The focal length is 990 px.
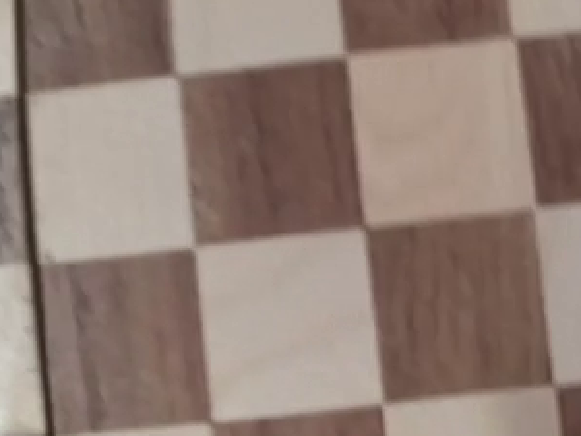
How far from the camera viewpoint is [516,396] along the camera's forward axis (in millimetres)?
165

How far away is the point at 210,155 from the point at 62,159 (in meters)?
0.027

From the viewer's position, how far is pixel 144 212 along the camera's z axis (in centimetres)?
17.3

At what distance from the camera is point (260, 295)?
0.558 ft

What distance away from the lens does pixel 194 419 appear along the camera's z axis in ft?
0.557

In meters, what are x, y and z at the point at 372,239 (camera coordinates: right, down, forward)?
(0.014, 0.004, 0.169)

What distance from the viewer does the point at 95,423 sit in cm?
17.1

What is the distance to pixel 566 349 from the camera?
16.4 centimetres

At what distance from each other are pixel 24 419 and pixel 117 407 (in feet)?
0.057

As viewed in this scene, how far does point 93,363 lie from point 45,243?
23 millimetres

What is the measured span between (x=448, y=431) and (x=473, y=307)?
22 mm

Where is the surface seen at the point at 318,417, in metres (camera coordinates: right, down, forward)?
(0.005, 0.034, 0.168)

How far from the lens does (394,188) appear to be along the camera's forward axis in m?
0.169

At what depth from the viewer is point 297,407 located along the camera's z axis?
16.8cm

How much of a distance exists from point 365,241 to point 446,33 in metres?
0.039

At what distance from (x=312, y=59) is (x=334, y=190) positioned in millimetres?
24

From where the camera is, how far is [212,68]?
0.174 metres

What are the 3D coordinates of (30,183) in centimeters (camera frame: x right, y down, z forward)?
(-4.7, -0.6, 17.6)
